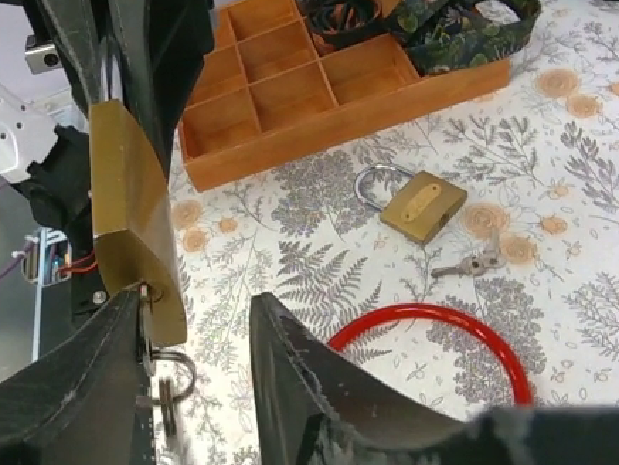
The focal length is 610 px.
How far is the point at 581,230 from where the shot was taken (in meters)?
0.569

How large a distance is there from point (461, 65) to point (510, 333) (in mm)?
263

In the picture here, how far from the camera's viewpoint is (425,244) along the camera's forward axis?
0.589 metres

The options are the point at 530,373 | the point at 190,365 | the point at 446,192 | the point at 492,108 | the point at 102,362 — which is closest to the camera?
the point at 102,362

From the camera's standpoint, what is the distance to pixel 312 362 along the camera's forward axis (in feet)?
0.323

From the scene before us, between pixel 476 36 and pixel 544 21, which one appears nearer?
pixel 476 36

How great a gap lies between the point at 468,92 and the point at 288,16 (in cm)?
26.6

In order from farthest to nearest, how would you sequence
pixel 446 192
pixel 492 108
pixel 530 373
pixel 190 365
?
pixel 492 108
pixel 446 192
pixel 190 365
pixel 530 373

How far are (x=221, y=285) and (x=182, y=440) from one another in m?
0.154

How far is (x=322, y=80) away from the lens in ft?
2.303

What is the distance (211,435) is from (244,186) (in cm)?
27.3

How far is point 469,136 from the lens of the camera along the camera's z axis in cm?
65.1

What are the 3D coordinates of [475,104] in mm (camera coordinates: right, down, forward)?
(168, -133, 673)

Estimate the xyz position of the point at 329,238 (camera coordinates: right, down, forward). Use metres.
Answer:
(0.017, 0.006, 0.613)

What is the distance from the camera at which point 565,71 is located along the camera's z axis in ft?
2.208

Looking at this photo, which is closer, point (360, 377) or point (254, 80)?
point (360, 377)

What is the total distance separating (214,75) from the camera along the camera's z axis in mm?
739

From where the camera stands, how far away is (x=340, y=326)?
0.558 meters

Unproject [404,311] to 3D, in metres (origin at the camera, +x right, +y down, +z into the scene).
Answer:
(0.078, 0.067, 0.548)

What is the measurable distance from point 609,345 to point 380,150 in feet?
0.904

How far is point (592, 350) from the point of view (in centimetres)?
50.8

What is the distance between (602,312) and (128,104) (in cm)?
45.7

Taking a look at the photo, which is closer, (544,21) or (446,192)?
(446,192)
